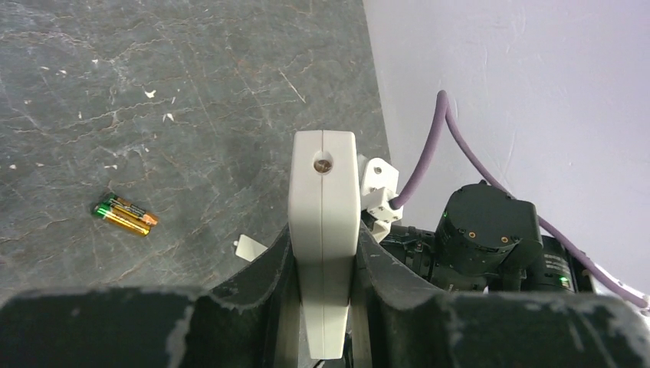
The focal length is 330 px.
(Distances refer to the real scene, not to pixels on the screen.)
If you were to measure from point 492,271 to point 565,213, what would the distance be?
1.793ft

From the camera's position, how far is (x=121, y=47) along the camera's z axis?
0.278 metres

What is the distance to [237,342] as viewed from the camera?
5.0 cm

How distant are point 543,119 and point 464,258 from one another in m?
0.584

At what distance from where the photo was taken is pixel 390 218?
0.249 meters

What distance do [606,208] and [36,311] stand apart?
0.849 m

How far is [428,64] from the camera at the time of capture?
2.564 ft

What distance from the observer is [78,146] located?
24.1 cm

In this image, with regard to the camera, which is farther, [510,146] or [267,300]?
[510,146]

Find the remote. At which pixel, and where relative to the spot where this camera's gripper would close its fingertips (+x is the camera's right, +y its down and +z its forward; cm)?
(323, 192), offset (0.0, -1.7, -5.3)

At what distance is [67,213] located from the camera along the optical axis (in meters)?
0.230

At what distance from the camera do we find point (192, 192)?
1.046 feet

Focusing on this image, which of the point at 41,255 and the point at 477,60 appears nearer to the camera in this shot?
the point at 41,255

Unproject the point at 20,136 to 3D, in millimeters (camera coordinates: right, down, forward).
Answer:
(-202, -31, 213)

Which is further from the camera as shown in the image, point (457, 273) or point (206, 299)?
point (457, 273)

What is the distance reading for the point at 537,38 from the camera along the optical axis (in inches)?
26.63

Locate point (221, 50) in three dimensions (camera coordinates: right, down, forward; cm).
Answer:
(-12.4, -15.4, 37.6)

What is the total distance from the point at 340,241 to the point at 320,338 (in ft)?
0.254
